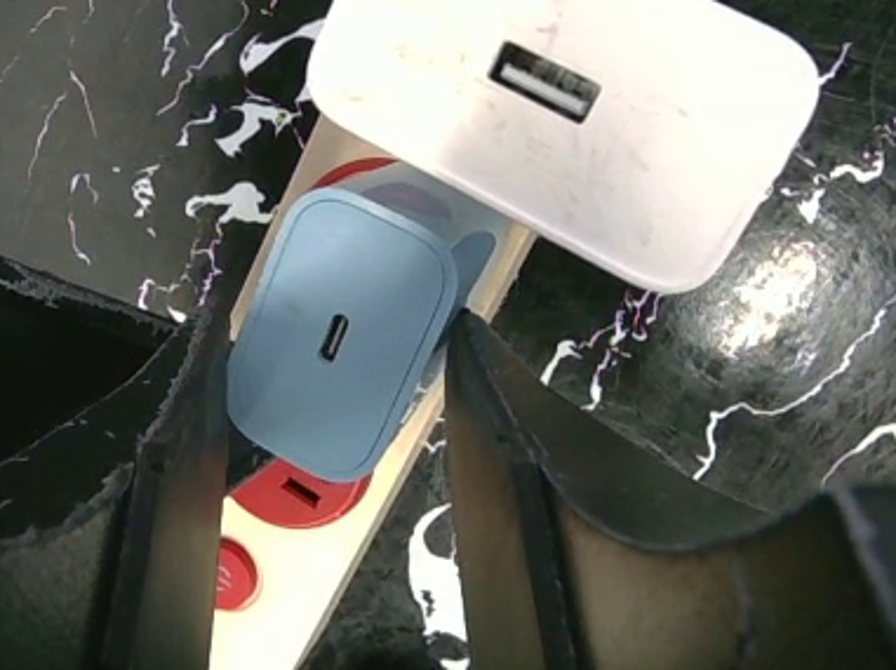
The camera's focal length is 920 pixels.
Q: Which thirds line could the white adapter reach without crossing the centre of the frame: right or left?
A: right
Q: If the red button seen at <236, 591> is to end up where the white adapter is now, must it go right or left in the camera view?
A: right
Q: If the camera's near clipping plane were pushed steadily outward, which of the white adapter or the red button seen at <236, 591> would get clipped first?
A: the white adapter
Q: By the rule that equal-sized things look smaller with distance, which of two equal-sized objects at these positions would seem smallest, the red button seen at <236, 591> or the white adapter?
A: the red button
